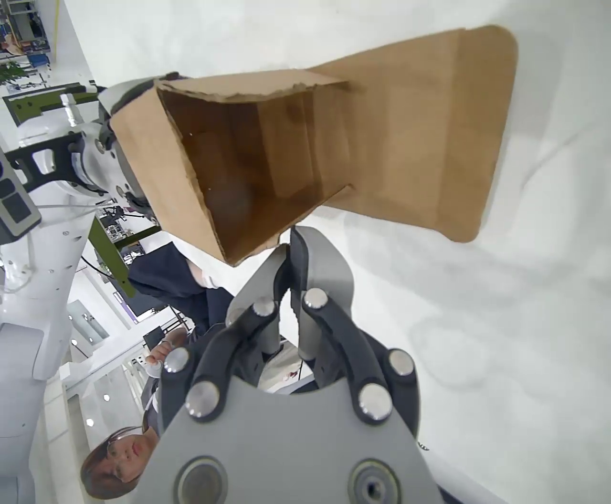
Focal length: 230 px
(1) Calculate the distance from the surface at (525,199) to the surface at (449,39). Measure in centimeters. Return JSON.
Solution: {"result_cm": 6}
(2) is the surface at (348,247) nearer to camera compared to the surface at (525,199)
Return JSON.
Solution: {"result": false}
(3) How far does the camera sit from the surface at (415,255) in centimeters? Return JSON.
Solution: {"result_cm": 12}
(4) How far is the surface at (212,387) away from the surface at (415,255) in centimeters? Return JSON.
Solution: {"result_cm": 12}
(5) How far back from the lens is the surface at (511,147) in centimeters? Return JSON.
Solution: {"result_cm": 7}
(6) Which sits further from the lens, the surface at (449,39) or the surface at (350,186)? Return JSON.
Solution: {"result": "surface at (350,186)"}
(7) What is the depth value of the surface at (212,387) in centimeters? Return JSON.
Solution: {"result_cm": 5}
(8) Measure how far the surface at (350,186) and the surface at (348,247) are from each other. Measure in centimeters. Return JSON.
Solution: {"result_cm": 5}
